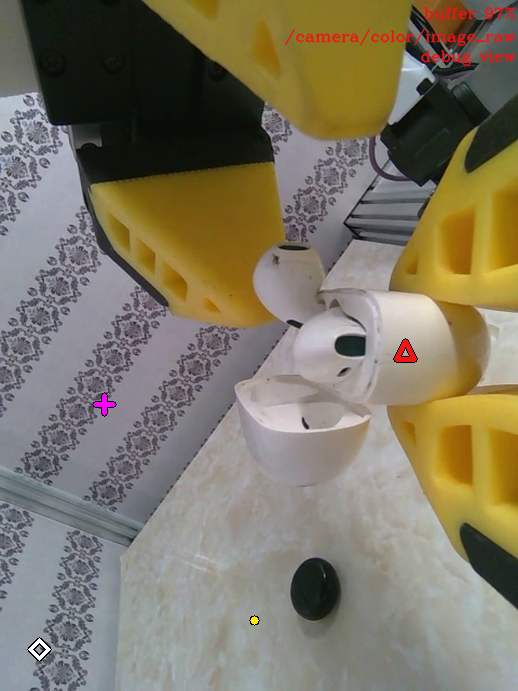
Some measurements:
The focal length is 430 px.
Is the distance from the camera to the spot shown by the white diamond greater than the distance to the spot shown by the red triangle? Yes
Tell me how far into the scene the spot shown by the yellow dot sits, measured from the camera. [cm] 42.3 cm
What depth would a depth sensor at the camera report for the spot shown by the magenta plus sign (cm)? 76.4 cm
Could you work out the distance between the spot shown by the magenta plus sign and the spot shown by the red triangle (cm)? 76.7 cm
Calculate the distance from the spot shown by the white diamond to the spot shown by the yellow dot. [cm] 34.8 cm
